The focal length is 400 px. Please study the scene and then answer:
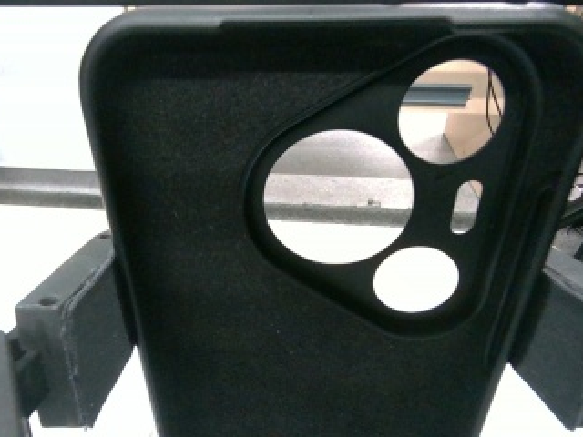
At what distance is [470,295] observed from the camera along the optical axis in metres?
0.079

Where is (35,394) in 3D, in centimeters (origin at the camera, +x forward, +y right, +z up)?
(6.2, -4.2, -2.9)

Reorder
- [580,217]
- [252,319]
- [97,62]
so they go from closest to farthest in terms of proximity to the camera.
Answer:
[97,62]
[252,319]
[580,217]

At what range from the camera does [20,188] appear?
1447mm

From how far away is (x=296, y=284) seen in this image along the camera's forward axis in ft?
0.248

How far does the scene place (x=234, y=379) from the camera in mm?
85

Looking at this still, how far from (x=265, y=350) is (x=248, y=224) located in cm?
2.9

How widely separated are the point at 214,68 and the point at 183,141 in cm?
1.3

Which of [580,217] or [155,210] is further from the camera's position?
[580,217]

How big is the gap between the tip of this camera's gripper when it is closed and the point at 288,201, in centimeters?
134.0

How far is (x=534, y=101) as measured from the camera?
0.062m

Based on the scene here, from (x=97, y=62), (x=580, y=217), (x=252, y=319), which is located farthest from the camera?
(x=580, y=217)

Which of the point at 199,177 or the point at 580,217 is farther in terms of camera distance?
the point at 580,217

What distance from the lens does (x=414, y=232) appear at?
7.5cm

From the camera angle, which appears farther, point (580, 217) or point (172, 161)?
point (580, 217)

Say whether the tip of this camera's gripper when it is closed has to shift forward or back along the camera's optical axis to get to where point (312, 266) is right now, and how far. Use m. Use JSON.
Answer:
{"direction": "back", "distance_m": 0.036}

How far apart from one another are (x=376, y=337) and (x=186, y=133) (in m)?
0.054

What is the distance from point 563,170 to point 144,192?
0.231ft

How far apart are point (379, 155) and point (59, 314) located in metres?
1.749

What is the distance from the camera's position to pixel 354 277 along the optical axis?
78 millimetres

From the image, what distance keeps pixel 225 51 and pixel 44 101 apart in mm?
1524

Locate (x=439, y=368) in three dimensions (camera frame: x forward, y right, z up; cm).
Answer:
(8.4, 3.1, -3.2)

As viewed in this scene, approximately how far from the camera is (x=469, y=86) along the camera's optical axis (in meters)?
1.196

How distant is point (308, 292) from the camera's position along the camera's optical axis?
0.076m

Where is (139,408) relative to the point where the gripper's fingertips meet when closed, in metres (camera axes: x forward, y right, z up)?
(0.084, -0.081, -0.089)

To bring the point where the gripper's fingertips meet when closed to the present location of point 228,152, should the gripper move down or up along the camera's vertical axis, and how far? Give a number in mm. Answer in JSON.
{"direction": "up", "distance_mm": 19}

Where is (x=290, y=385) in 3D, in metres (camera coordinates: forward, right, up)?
(0.086, 0.000, -0.036)
